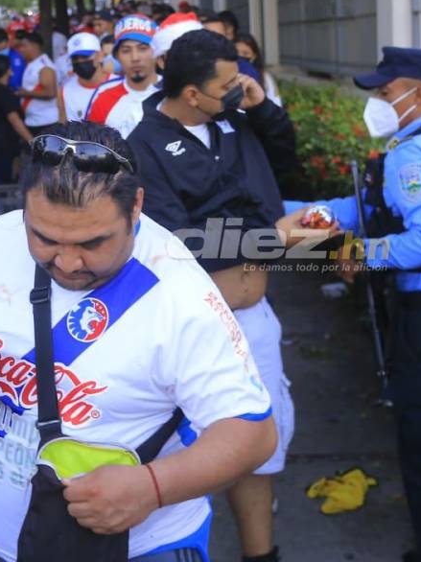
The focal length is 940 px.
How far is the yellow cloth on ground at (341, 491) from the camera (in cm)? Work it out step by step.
Edge pixels: (309, 498), (375, 479)
Actual size ≈ 30.7 cm
Size in pixels = sqrt((375 - 309)^2 + (498 - 479)^2) = 69 px
Distance from the camera = focal length * actual size / size in pixels = 940 * 30.7 / 69 = 418.2 cm
